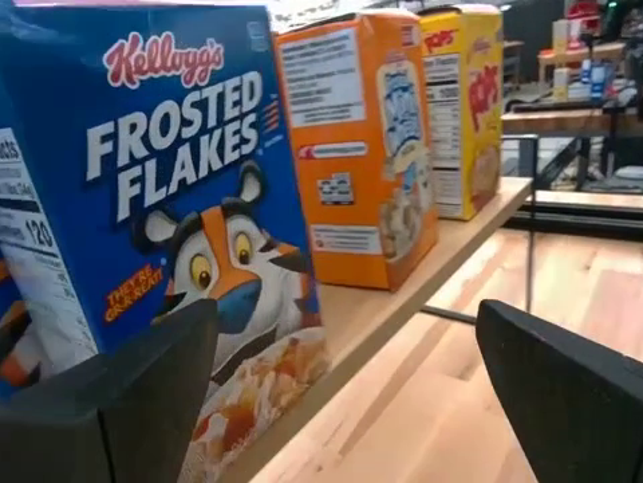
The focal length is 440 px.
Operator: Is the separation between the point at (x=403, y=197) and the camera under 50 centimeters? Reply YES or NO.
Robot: YES
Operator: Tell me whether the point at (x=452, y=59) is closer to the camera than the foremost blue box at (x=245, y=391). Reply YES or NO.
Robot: NO
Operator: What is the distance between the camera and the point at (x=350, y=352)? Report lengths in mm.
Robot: 172 millimeters
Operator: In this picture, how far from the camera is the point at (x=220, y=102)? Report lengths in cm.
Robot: 11.3 centimeters
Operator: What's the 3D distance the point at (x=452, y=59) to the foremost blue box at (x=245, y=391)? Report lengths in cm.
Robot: 21.1 centimeters
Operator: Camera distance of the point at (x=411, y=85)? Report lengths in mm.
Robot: 213 millimeters
